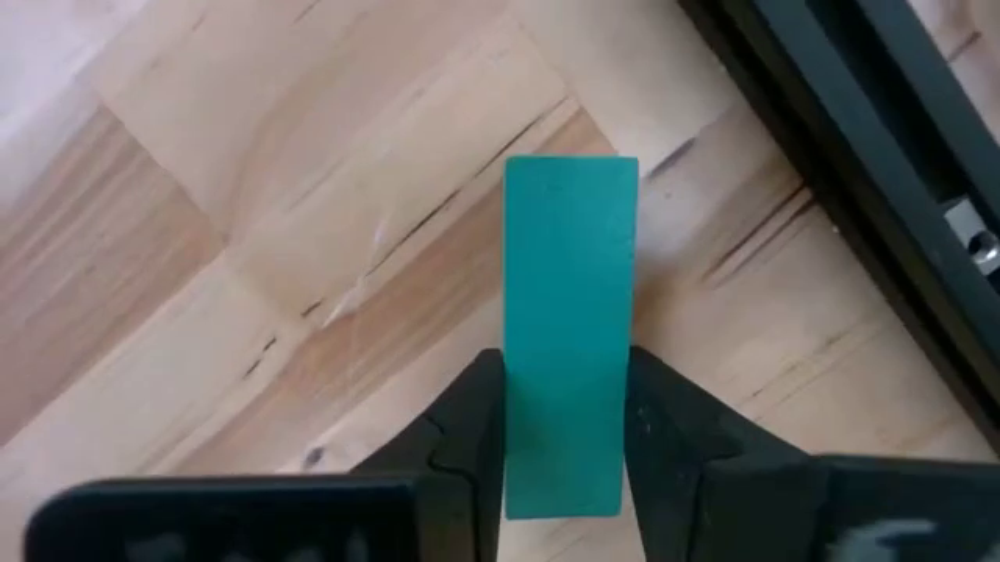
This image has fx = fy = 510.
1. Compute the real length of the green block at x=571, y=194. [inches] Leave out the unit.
2.7
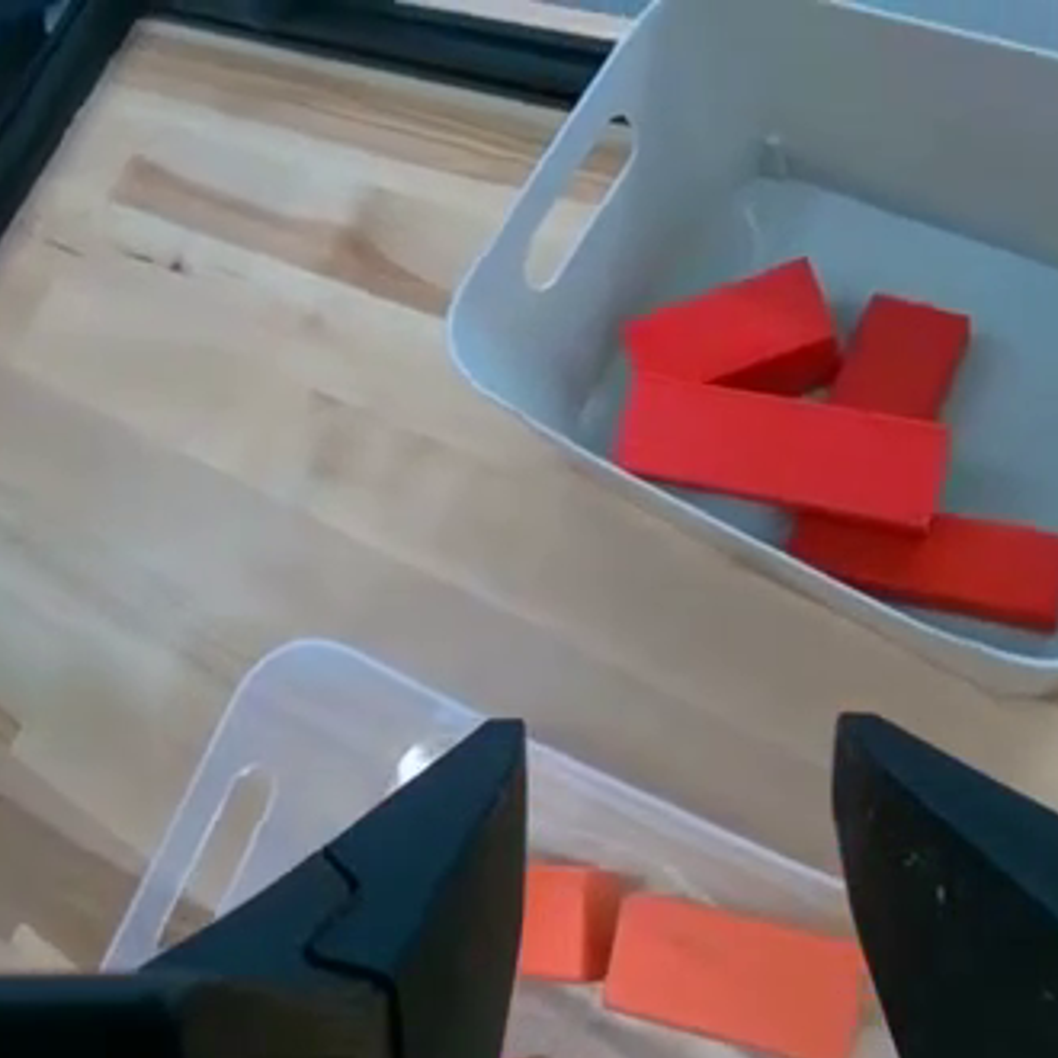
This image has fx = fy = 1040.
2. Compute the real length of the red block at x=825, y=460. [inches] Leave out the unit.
3.6
